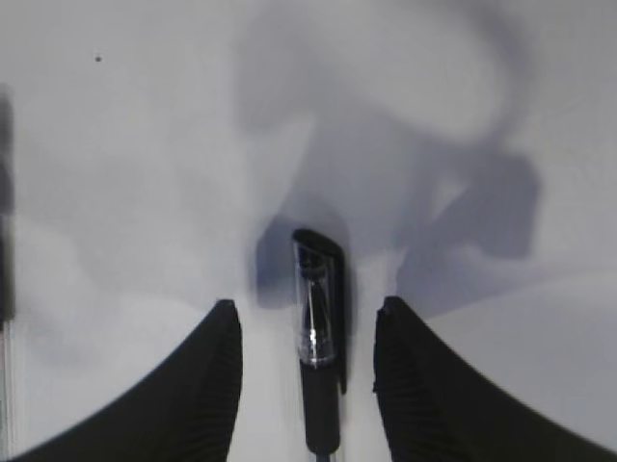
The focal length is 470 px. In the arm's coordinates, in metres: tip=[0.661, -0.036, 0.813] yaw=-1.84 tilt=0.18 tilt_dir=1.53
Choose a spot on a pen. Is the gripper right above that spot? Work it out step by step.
Pen: pixel (320, 336)
Going straight down, the gripper lands at: (306, 305)
Gap right in the image ≈ 0.004 m
Gap up in the image ≈ -0.009 m
Image right, in the arm's axes = (cos(yaw), sin(yaw)) = (cos(-1.84), sin(-1.84)) = (-0.266, -0.964)
Image up, in the arm's axes = (-sin(yaw), cos(yaw)) = (0.964, -0.266)
Move = gap right × image right + gap up × image up = 0.004 × (-0.266, -0.964) + (-0.009) × (0.964, -0.266) = (-0.010, -0.001) m
Goal = tip + move = (0.661, -0.036) + (-0.010, -0.001) = (0.651, -0.037) m
Distance to move = √((-0.010)² + (-0.001)²) = 0.010 m
Lined up (within 0.02 m)? 0.010 < 0.02, so yes
